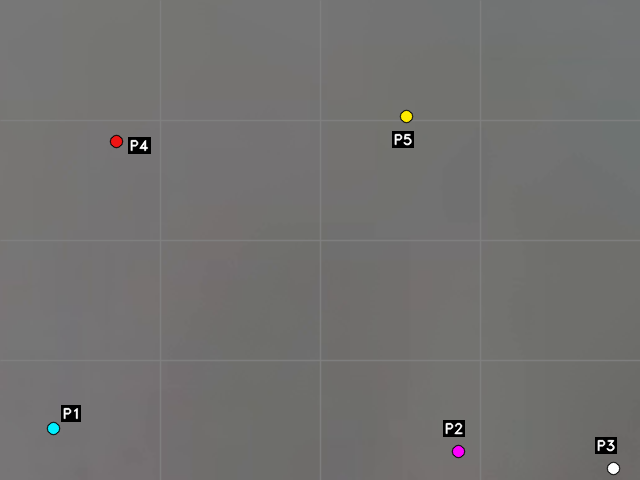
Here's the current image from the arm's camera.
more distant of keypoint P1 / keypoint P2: keypoint P2
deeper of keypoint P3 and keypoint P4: keypoint P3
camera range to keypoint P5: 18 inches
